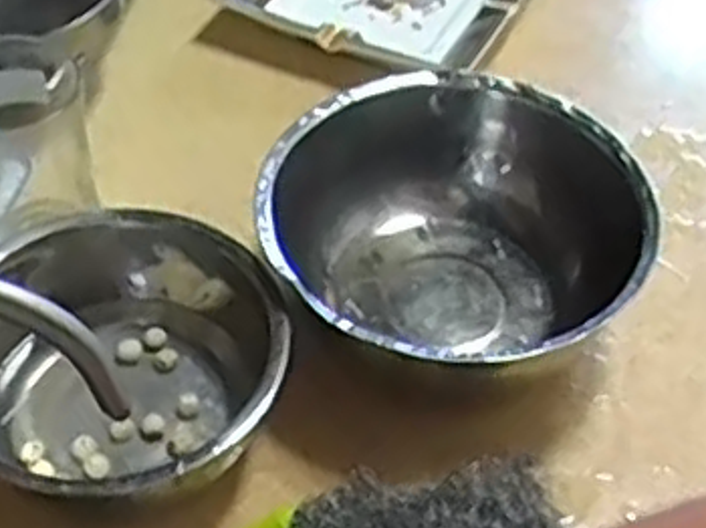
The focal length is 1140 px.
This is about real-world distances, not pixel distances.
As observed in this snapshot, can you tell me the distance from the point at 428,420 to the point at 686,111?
1.045 feet

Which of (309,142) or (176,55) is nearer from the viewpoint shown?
(309,142)

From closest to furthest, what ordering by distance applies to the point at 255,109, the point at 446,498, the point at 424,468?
1. the point at 446,498
2. the point at 424,468
3. the point at 255,109

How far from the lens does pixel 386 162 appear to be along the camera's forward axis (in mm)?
665

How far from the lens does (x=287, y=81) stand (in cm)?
77.4

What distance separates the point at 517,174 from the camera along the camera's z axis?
65.2cm

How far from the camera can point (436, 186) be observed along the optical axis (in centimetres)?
67.0

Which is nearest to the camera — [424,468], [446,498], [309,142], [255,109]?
[446,498]

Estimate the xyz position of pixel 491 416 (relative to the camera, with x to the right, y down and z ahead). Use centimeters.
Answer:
(7.4, 8.2, 60.7)

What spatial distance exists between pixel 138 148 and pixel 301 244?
16.0 cm

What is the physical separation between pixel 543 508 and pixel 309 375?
139 millimetres

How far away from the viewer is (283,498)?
56.8 centimetres

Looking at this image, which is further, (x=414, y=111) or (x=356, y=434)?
(x=414, y=111)

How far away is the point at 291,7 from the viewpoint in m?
0.813

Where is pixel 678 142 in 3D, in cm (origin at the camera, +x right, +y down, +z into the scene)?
(21.5, -8.0, 75.3)

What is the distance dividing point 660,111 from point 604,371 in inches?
8.92

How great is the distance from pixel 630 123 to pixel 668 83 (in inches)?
1.68

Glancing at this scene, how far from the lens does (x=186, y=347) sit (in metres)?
0.626

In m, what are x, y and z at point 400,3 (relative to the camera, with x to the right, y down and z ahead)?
(0.034, -0.187, 0.831)

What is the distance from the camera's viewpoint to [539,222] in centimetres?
65.4

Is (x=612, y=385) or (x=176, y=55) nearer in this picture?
(x=612, y=385)

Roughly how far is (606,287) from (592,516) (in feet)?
0.409

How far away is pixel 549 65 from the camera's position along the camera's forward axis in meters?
0.813
